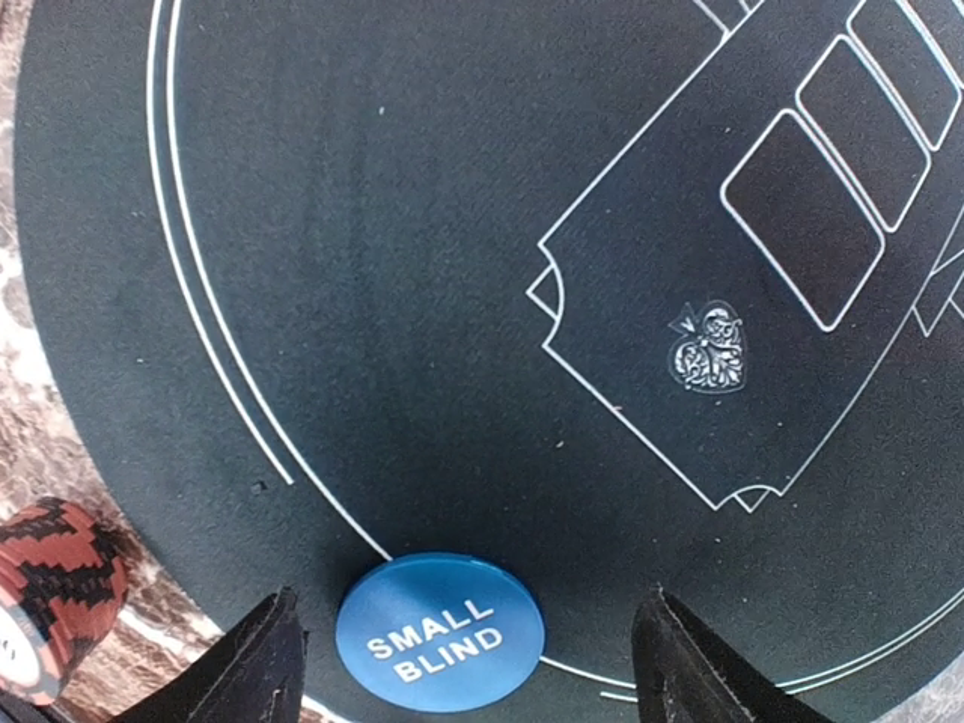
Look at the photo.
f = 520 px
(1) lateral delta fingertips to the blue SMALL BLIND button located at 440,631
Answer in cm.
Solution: 0.7 left
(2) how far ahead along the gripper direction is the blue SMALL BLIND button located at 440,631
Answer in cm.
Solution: 0.8
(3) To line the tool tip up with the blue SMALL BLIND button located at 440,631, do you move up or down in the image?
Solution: down
